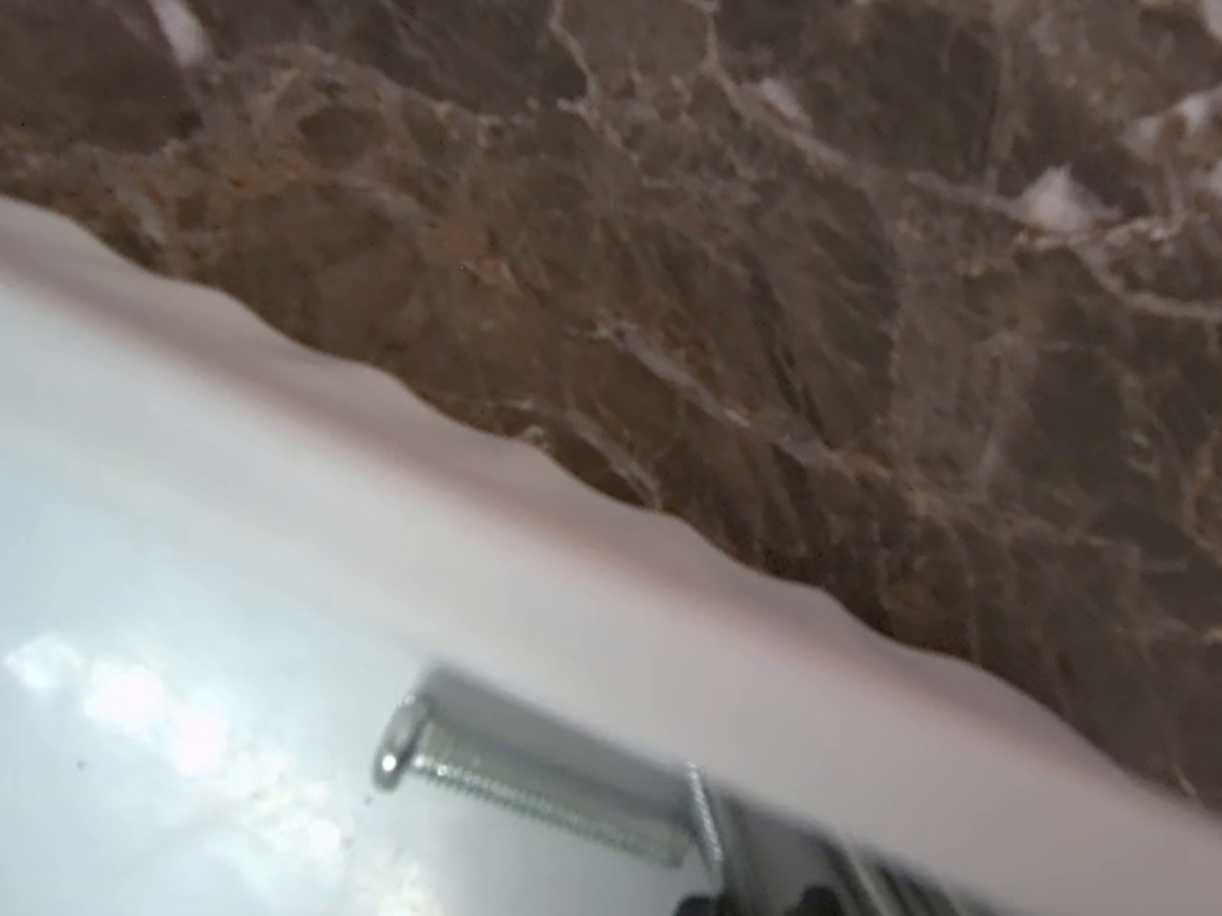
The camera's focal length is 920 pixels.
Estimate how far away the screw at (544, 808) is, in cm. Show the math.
Real size ≈ 3.3 cm
Opposite edges: (385, 733), (666, 866)
Size in the image = √((666 − 385)² + (866 − 733)²) = 311 px
Depth = focal length × real size / size in the image = 920 × 3.3 / 311 = 9.8 cm
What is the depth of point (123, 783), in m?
0.097
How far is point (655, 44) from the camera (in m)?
0.096
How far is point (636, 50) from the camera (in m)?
0.096
